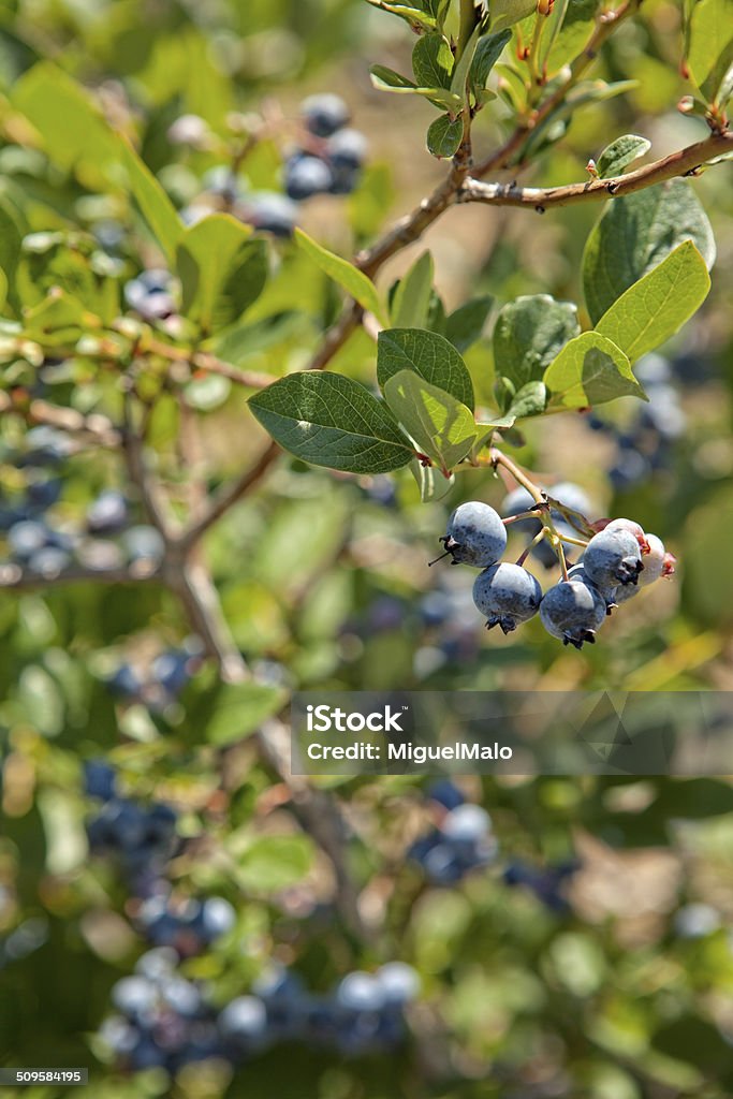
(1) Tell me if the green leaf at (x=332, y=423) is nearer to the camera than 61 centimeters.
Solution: Yes.
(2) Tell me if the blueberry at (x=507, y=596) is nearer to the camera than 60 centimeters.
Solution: Yes.
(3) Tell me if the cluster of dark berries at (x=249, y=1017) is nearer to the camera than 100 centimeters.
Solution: Yes.
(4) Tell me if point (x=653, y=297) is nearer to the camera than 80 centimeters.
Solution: Yes.
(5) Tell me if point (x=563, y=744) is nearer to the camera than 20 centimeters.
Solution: No.
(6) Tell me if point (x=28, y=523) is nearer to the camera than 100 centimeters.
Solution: Yes.
